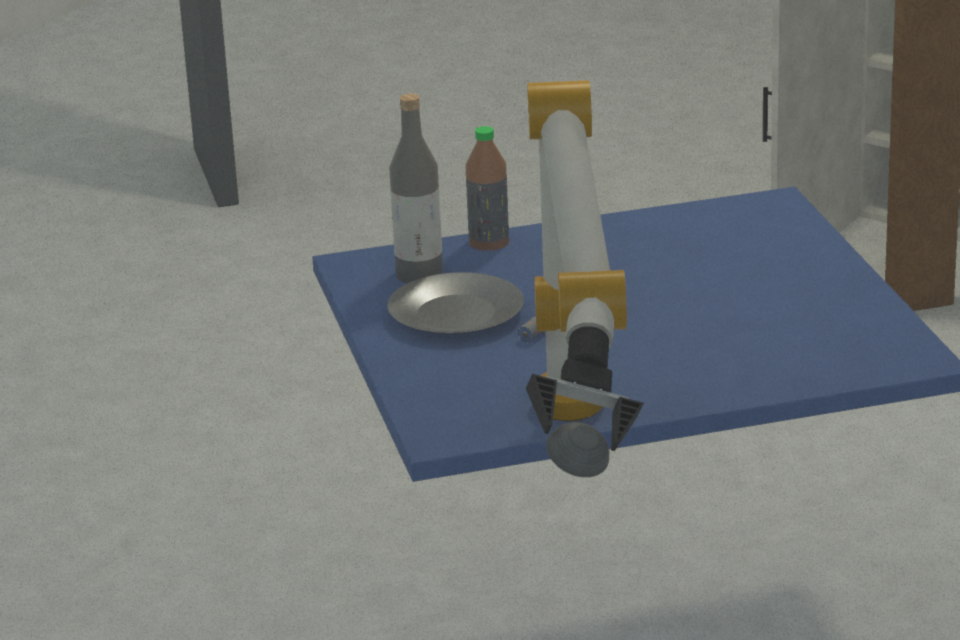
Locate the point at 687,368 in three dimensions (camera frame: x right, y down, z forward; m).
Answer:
(0.303, 0.071, 3.652)

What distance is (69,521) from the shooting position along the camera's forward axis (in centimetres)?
454.2

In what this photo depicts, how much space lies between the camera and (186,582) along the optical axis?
434.2cm

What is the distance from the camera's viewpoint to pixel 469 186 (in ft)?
13.147

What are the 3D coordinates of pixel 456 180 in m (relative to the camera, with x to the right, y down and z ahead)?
(-0.055, -0.327, 5.862)

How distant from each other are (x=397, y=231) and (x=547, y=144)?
604mm

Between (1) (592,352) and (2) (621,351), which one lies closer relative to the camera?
(1) (592,352)

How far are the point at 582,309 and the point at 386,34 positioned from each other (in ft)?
12.094

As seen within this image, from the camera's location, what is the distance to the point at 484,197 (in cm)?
400.0

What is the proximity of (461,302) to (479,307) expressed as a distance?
34 millimetres

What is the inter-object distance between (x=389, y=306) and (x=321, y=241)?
1778 mm

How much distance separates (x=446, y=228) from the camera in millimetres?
5622

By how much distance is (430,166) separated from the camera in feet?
12.692

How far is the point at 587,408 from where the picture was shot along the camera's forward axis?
11.546ft

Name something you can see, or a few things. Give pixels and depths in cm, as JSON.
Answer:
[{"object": "plate", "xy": [455, 302], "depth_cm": 386.9}, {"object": "bottle", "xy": [415, 200], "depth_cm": 387.6}]

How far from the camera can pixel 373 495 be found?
15.032ft

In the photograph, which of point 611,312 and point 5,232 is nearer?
point 611,312

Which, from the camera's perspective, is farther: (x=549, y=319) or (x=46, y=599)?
(x=46, y=599)
